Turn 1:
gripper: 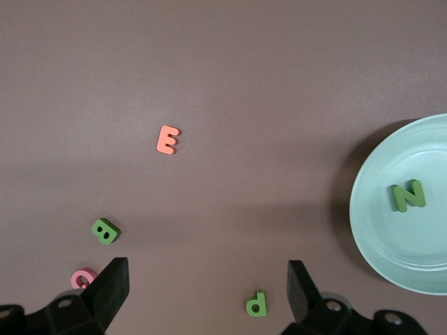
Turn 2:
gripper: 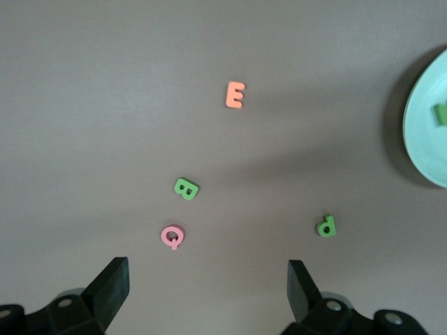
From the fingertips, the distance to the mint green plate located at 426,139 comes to 36.4 cm.
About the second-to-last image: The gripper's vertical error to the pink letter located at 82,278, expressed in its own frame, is 10.1 cm down.
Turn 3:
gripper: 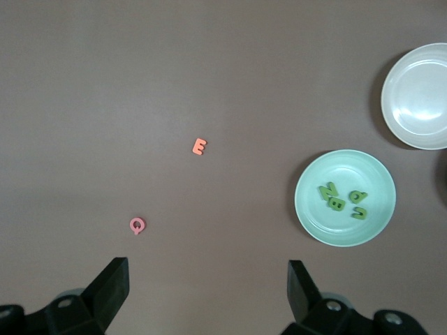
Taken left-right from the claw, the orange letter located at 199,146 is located 4.5 cm to the left.
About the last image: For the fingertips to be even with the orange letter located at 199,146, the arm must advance 41.2 cm.
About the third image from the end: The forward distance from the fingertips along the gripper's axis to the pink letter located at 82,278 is 18.9 cm.
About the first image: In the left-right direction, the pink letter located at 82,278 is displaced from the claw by 18.3 cm to the left.
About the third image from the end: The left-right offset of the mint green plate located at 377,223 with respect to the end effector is 18.7 cm to the right.
